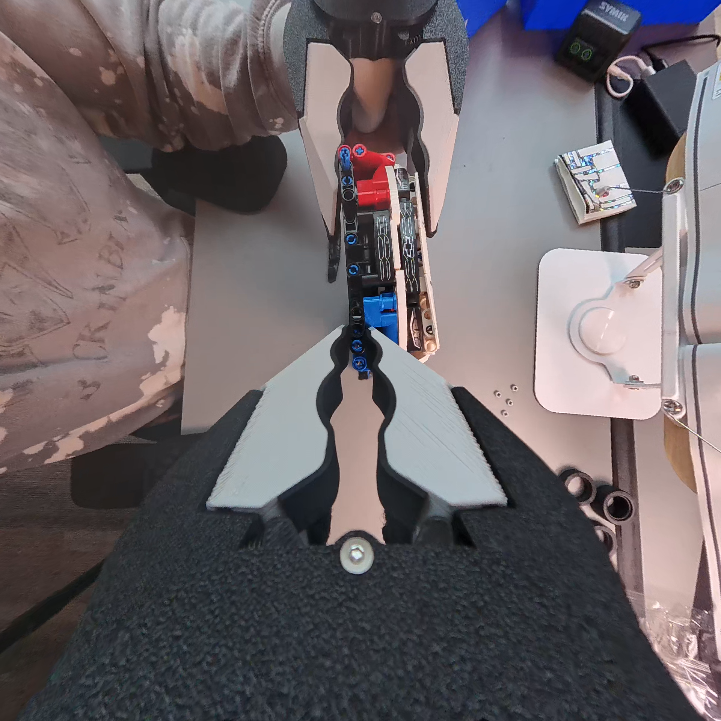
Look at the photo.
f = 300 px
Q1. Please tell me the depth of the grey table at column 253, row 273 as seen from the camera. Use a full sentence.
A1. The grey table at column 253, row 273 appears at a camera distance of 42.7 centimeters.

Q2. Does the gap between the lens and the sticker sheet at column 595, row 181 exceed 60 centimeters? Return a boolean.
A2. False

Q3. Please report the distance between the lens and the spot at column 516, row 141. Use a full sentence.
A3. From where the picture was taken, the spot at column 516, row 141 is about 43.8 centimeters away.

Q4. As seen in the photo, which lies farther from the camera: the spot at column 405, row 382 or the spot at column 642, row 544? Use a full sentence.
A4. Between the spot at column 405, row 382 and the spot at column 642, row 544, the one lying at greater depth is the spot at column 642, row 544.

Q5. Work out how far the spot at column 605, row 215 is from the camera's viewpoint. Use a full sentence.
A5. The depth of the spot at column 605, row 215 is 41.9 centimeters.

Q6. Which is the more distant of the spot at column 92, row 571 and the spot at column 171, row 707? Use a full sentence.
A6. Of the spot at column 92, row 571 and the spot at column 171, row 707, the camera is farther from the spot at column 92, row 571.

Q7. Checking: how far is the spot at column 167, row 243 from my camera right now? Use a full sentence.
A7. In camera coordinates, the spot at column 167, row 243 has a depth of 40.7 centimeters.

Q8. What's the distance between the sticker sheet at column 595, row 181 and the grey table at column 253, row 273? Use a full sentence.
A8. The grey table at column 253, row 273 lies at a distance from the sticker sheet at column 595, row 181 of about 49.4 centimeters.

